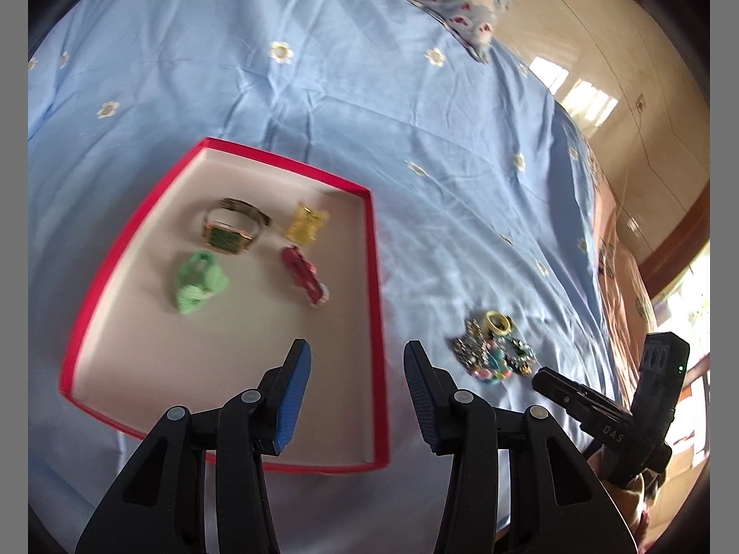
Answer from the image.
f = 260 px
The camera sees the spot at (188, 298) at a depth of 152 millimetres.
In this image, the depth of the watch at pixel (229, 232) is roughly 187 millimetres.
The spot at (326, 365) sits 183 millimetres from the camera.
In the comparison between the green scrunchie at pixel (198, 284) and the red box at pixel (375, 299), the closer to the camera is the green scrunchie.
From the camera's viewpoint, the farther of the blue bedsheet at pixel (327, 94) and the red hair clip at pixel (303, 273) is the blue bedsheet.
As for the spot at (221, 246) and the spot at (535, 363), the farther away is the spot at (535, 363).
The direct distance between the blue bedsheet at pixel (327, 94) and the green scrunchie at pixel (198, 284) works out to 398 millimetres.
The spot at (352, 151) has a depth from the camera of 369 millimetres.
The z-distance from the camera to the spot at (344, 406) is 170 millimetres.
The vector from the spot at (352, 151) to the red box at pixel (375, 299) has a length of 264 millimetres.
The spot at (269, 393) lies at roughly 79 millimetres from the camera.
